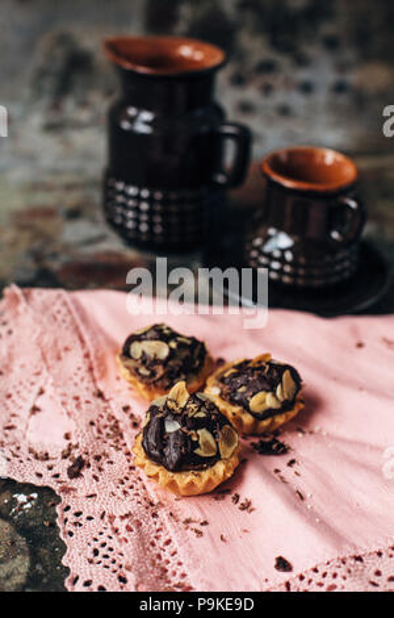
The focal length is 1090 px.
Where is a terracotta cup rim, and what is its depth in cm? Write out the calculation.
Location: (163, 54)
Edge pixels: (104, 50), (225, 59)
Apparent size = sqrt((225 - 104)^2 + (59 - 50)^2) = 121 px
True size ≈ 9.1 cm
Distance from the camera = focal length * true size / apparent size = 1090 * 9.1 / 121 = 82.0 cm
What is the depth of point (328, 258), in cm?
76.4
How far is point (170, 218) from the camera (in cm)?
82.2
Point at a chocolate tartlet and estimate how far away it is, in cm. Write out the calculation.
Location: (187, 443)
Edge pixels: (160, 397), (213, 488)
Apparent size = sqrt((213 - 160)^2 + (488 - 397)^2) = 105 px
True size ≈ 6.1 cm
Distance from the camera = focal length * true size / apparent size = 1090 * 6.1 / 105 = 63.3 cm
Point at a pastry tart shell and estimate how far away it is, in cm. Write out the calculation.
Location: (185, 476)
Edge pixels: (135, 464), (229, 477)
Apparent size = sqrt((229 - 135)^2 + (477 - 464)^2) = 95 px
True size ≈ 5.4 cm
Distance from the camera = focal length * true size / apparent size = 1090 * 5.4 / 95 = 62.0 cm
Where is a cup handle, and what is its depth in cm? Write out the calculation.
Location: (239, 154)
Edge pixels: (229, 187), (237, 122)
Apparent size = sqrt((237 - 229)^2 + (187 - 122)^2) = 65 px
True size ≈ 4.8 cm
Distance from the camera = focal length * true size / apparent size = 1090 * 4.8 / 65 = 80.5 cm
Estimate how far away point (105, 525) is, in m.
0.62
